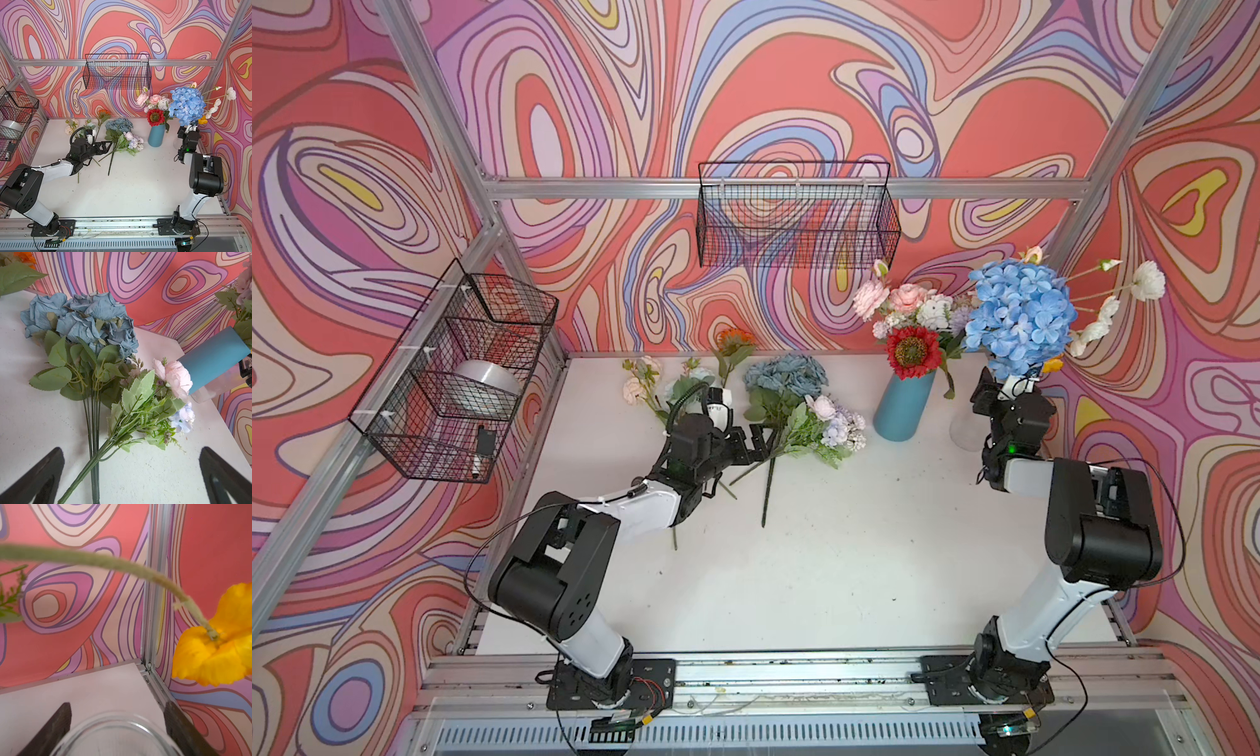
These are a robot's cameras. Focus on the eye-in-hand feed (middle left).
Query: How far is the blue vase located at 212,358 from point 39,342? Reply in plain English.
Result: Looks like 35.2 cm.
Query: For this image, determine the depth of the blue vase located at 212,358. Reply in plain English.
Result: Around 30.7 cm.
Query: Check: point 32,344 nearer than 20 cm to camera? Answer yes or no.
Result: No.
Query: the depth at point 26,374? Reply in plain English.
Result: Looks like 22.1 cm.
